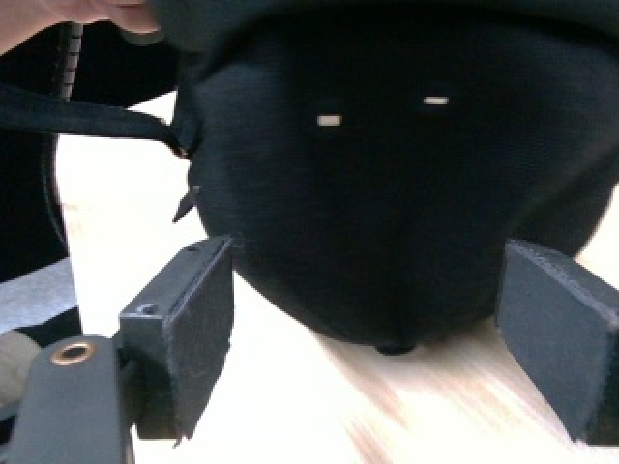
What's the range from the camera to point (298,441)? 15.8 cm
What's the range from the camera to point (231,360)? 19.7 cm
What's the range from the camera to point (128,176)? 40.4 cm
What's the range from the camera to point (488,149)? 11.5 cm
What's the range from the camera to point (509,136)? 11.3 cm
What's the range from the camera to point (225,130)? 12.0 cm
